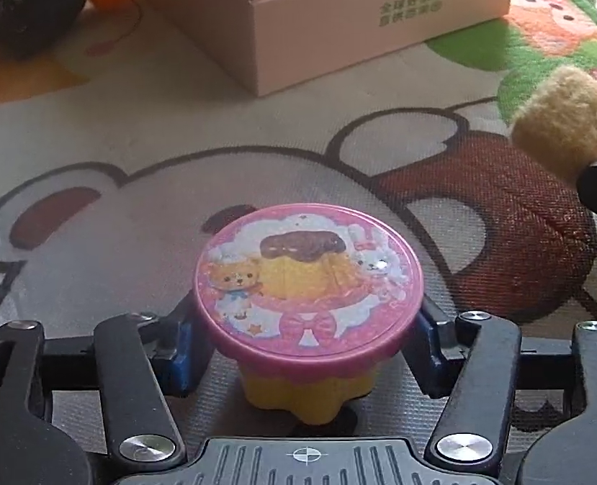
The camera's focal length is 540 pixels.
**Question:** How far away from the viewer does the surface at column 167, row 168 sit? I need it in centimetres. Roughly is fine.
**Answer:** 23

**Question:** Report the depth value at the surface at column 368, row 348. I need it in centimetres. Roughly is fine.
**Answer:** 11

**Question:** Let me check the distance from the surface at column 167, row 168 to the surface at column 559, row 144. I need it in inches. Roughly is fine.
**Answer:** 6

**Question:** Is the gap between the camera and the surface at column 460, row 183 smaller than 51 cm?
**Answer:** Yes.

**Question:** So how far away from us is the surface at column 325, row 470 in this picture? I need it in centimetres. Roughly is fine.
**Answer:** 6

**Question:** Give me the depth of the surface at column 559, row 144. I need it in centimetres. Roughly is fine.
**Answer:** 17

